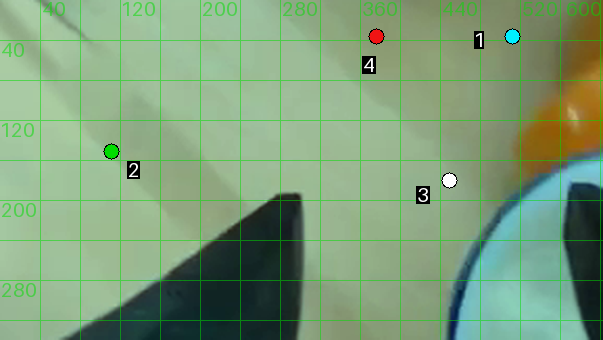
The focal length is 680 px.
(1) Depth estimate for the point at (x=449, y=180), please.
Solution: approx. 381 millimetres
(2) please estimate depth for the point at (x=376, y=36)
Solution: approx. 404 millimetres
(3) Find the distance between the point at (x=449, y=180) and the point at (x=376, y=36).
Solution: approx. 98 millimetres
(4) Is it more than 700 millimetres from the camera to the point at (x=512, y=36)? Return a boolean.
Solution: false
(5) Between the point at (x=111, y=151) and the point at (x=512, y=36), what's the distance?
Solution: approx. 248 millimetres
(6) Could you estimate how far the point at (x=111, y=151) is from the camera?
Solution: approx. 411 millimetres
